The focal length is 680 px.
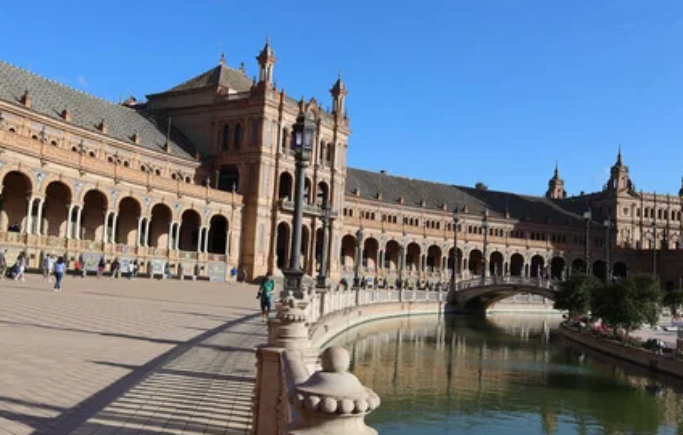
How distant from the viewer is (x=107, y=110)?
191ft

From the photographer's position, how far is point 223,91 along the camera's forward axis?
63207mm

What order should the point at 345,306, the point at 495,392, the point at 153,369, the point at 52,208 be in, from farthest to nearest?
the point at 52,208 > the point at 345,306 > the point at 495,392 > the point at 153,369

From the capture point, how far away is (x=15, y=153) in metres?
38.8

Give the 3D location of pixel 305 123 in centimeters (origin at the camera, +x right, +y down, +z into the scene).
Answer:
(-89, -232, 1677)

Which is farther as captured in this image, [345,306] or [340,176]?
[340,176]

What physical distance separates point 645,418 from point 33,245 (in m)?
32.9

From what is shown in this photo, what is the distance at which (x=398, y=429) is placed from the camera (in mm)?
15988

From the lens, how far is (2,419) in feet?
26.0

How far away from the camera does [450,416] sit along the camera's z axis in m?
17.8

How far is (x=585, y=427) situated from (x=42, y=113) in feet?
138

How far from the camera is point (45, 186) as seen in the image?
41.2m

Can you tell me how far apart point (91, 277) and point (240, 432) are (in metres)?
33.7

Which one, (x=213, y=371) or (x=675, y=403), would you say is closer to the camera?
(x=213, y=371)

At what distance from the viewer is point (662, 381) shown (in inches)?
1050

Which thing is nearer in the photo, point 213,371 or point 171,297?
point 213,371

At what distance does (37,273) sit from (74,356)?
28.0 m

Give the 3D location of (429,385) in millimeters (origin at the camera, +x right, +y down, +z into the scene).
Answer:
(2858, 5480, 22197)

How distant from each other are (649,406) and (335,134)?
50989mm

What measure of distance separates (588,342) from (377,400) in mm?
37758

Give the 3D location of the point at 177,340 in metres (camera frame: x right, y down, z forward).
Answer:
(-3.97, 2.99, 16.60)

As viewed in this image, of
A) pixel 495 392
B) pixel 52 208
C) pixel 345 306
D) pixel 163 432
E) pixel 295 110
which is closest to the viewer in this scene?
pixel 163 432

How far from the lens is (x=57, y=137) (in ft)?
158
